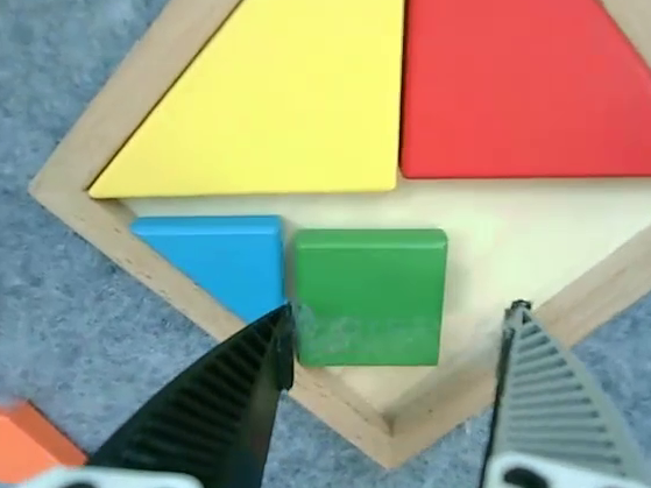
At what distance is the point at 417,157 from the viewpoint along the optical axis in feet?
0.363

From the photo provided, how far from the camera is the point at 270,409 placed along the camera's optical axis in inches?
4.38

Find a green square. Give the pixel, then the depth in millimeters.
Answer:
[372, 294], 124 millimeters

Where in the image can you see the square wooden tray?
[93,211]

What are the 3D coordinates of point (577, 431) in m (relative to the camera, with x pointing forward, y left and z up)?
(0.084, -0.040, -0.030)

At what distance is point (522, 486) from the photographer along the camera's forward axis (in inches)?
2.93

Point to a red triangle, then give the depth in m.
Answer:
(523, 66), 0.102 m

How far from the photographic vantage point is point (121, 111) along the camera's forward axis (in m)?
0.110

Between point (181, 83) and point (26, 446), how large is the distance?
0.376 ft

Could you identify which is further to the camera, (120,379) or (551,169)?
(120,379)

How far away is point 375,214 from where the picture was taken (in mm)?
124

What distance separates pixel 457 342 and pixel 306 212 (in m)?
0.053

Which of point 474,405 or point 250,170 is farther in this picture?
point 474,405

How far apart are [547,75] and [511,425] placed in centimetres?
6.6

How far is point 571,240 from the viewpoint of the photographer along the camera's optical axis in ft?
0.410

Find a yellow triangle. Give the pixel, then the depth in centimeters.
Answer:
(280, 91), 10.7 centimeters

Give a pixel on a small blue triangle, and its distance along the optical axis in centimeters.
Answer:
[226,259], 12.3 centimeters

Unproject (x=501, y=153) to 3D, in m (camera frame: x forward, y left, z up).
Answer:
(0.109, -0.036, 0.019)

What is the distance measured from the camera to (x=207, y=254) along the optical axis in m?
0.123

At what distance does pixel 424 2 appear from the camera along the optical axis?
0.323 feet

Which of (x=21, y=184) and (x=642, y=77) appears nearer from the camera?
(x=642, y=77)

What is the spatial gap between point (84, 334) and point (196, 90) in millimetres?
79
